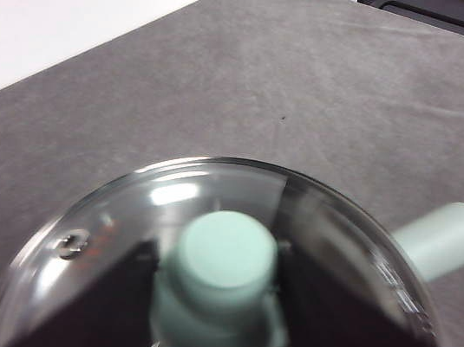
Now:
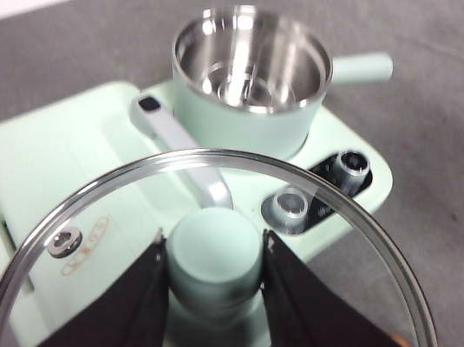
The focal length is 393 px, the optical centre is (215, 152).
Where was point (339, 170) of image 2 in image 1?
out of view
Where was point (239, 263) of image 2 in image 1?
moved
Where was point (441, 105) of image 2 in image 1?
out of view
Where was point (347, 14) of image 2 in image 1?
[307, 87]
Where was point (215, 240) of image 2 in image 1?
moved
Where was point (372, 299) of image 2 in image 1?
out of view
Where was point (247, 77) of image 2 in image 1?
hidden
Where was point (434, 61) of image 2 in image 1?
[448, 135]
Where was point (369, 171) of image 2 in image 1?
out of view
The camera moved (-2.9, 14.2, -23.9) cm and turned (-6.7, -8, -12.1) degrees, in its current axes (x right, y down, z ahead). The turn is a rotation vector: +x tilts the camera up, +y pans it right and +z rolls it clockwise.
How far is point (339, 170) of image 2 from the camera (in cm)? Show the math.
Match in image 1: out of view, so can't triangulate
Depth by eye ≈ 39.3 cm
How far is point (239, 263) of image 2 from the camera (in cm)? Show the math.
Match in image 1: it moved, so can't triangulate
Depth by eye ≈ 10.1 cm
